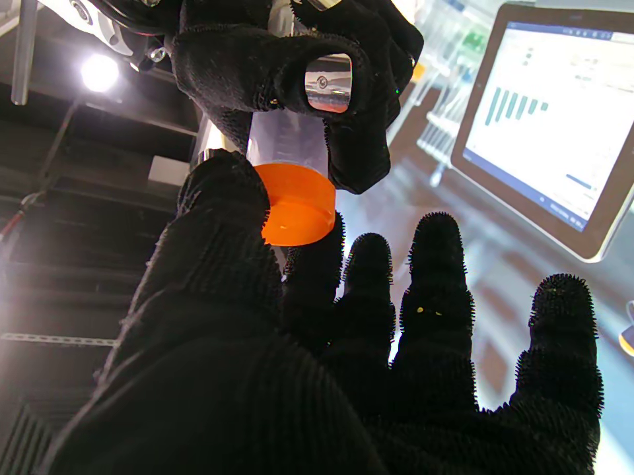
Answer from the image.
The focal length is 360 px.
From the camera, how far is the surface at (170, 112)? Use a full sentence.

The distance between the lens and the surface at (170, 112) is 4.568 m.

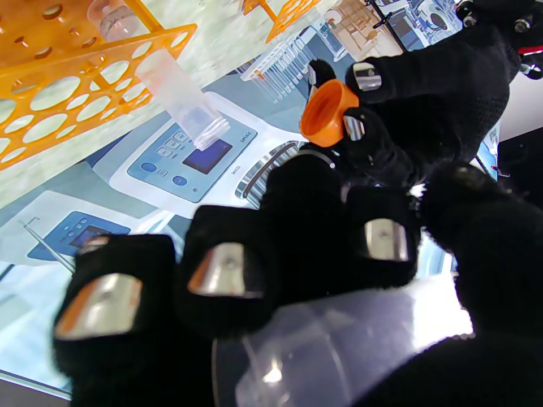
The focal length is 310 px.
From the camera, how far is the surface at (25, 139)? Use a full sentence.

The distance between the lens and the surface at (25, 139) is 0.192 m.

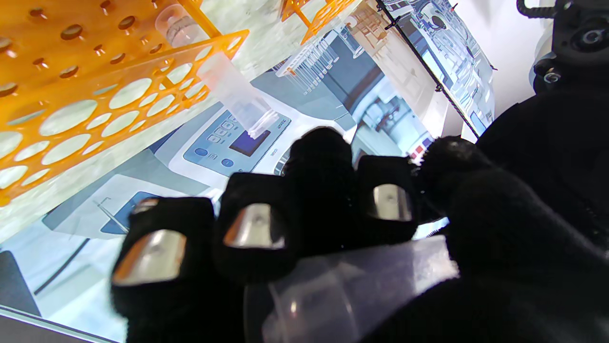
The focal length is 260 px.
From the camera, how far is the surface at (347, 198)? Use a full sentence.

The distance between the lens and the surface at (347, 198) is 0.078 m.

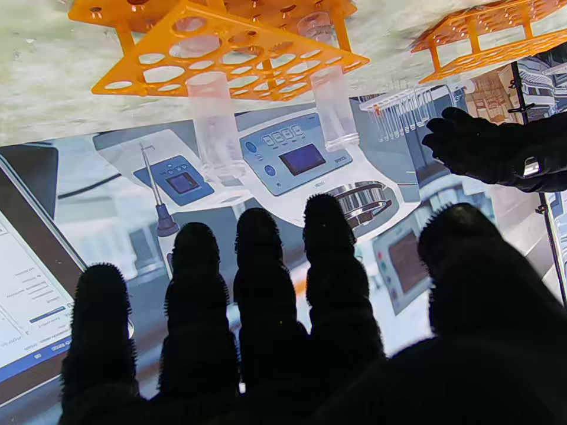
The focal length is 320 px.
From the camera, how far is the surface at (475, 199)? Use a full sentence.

The distance between the lens and the surface at (475, 199) is 1.289 m.

